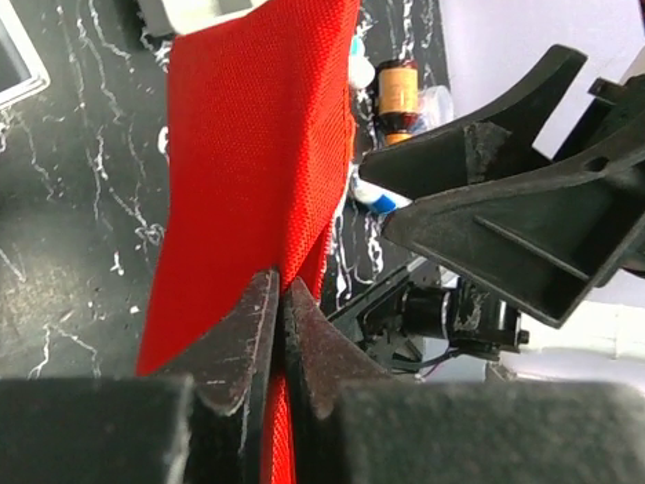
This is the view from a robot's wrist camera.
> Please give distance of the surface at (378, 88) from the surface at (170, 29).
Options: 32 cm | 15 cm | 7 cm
32 cm
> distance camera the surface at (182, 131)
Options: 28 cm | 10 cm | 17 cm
17 cm
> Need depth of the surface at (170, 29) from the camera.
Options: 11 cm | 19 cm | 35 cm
35 cm
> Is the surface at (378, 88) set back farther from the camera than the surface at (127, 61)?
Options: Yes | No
Yes
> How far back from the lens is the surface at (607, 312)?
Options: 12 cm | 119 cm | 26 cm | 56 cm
56 cm
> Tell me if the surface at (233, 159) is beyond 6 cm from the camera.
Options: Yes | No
Yes
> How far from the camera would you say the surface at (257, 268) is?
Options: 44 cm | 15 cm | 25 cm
15 cm
